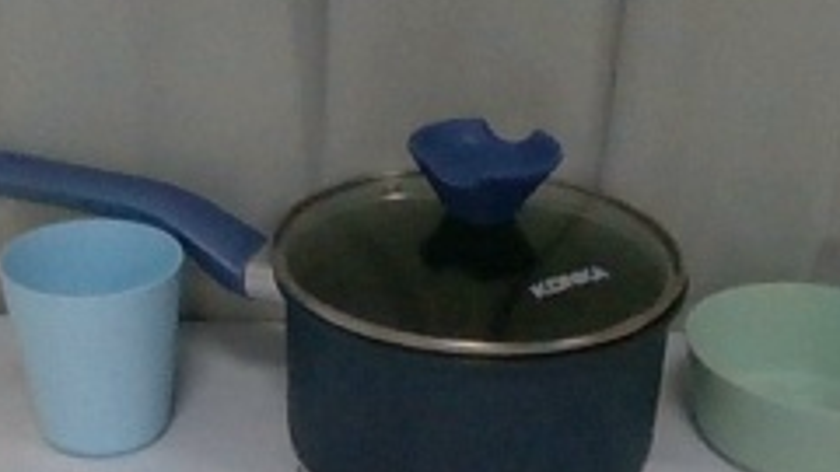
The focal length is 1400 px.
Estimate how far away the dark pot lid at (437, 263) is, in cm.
56.3
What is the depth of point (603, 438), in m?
0.556
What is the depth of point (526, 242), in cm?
57.4
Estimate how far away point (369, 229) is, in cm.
58.4
